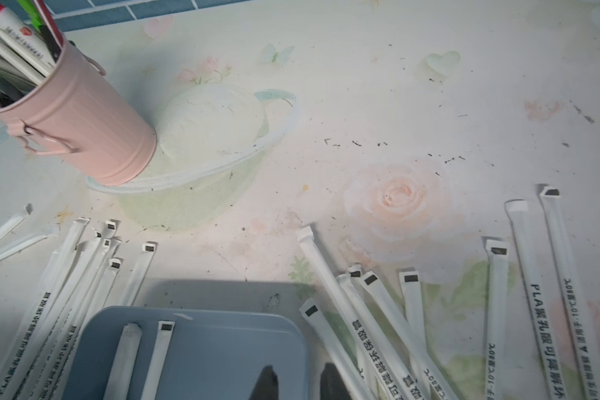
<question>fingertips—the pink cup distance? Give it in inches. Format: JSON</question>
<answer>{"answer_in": 11.6}</answer>
